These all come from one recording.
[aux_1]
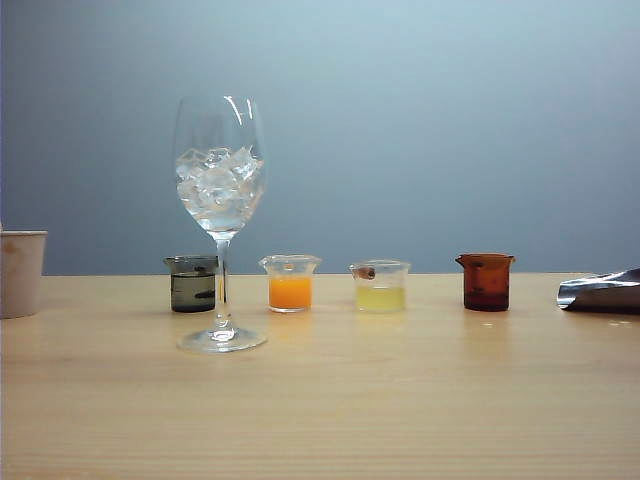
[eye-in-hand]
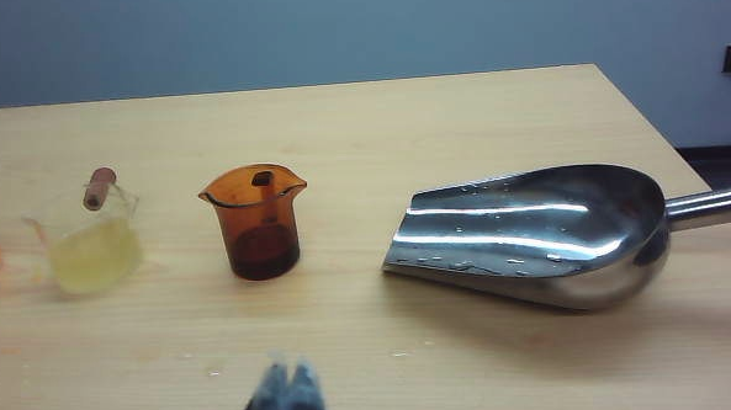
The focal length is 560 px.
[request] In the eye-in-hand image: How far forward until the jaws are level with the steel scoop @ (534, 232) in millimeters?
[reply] 222
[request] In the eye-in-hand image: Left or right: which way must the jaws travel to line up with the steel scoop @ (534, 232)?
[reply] right
